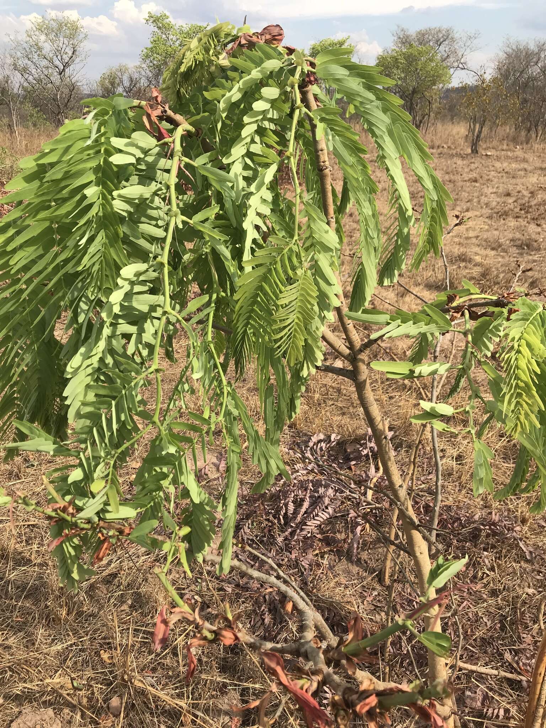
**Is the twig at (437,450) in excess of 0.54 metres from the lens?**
Yes.

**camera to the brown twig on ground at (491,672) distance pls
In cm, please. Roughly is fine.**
122 centimetres.

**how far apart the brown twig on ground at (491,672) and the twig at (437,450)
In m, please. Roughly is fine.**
0.41 metres.

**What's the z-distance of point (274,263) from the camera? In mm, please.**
647 millimetres.

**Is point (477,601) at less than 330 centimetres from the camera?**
Yes.

